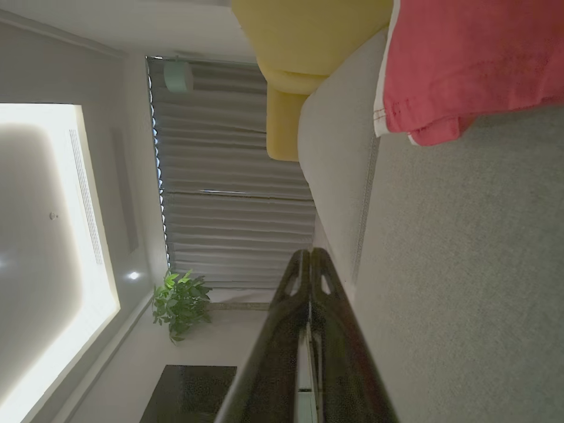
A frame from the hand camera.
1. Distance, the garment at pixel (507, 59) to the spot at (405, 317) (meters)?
0.21 metres
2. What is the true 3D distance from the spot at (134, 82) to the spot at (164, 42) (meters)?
1.03 metres
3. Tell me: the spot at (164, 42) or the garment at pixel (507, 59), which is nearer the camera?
the garment at pixel (507, 59)
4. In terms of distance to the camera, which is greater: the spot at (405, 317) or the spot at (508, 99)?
the spot at (405, 317)
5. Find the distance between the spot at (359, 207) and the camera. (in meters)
0.59 metres
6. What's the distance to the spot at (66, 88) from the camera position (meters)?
2.62 metres
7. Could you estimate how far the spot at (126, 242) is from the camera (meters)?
3.60 metres
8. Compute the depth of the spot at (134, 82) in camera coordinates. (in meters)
3.43 metres
